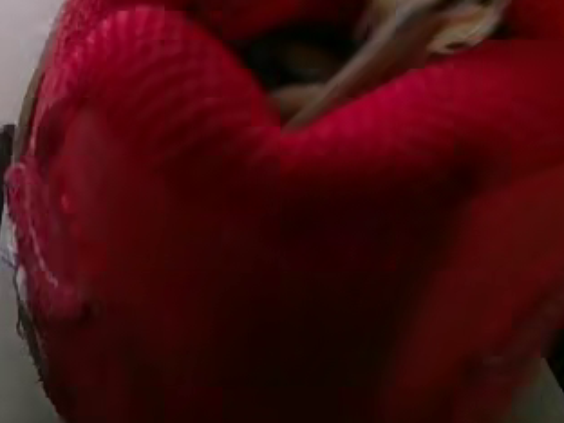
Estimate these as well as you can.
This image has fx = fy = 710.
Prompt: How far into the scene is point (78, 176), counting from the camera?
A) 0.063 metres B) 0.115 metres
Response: A)

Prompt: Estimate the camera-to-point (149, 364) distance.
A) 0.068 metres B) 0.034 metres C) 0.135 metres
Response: A)

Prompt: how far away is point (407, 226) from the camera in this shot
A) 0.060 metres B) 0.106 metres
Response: A)

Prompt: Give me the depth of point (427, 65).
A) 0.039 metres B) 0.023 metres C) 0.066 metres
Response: C)

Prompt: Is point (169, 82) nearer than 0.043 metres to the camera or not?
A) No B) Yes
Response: A)

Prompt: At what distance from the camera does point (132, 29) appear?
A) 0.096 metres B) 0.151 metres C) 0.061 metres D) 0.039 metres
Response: C)

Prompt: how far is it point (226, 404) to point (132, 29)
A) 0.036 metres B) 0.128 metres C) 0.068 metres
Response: A)

